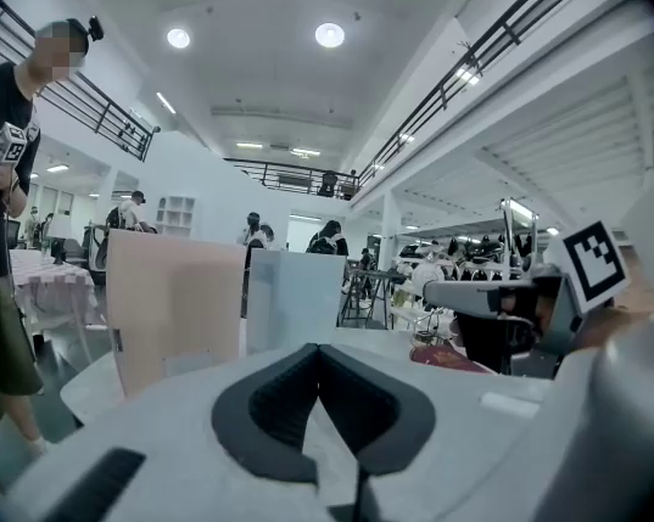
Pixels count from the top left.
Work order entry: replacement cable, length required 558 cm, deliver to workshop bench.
Estimate the camera's range to the point near (x=174, y=307). Give it in centimeters. Roughly is fine.
25 cm
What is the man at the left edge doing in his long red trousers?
He's wearing green shorts, not red trousers.
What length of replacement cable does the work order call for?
The work order calls for 558 cm of replacement cable.
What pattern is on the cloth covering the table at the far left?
Checkered
I need to know if the spot at (x=392, y=89) is closer than 700 cm to the camera. (yes/no)
Yes
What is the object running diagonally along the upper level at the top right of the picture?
A black metal railing
